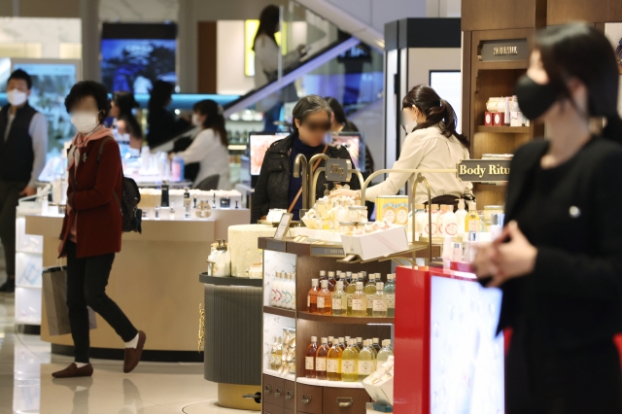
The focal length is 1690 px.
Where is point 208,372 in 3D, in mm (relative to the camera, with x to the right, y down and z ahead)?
(-567, 916, 9330)

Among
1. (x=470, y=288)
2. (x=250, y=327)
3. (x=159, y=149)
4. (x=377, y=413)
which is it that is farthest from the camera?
(x=159, y=149)

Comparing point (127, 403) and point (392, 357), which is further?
point (127, 403)

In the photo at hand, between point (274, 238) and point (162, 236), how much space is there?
146 inches

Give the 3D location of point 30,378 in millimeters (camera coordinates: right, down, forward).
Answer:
(-1787, 1093, 10751)

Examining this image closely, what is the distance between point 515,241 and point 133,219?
7.44 m

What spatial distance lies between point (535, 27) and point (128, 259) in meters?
3.20

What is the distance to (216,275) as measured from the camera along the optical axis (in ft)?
30.2

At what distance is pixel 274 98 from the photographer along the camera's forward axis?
23445mm

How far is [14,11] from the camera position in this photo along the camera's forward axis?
24488 millimetres

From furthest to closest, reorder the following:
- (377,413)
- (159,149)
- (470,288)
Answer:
1. (159,149)
2. (377,413)
3. (470,288)

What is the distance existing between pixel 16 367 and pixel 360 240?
543 centimetres

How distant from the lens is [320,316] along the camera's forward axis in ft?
24.7

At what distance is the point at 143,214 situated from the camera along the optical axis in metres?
12.1

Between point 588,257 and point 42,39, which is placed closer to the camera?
point 588,257

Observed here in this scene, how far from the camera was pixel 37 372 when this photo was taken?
11.1 m

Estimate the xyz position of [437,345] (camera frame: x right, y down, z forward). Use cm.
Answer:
(45, 49, 595)

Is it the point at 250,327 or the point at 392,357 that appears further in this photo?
the point at 250,327

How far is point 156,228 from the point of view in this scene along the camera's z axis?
38.0ft

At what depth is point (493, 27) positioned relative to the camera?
11.7 metres

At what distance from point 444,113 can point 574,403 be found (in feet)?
21.1

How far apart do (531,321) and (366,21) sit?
633 inches

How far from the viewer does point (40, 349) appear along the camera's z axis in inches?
489
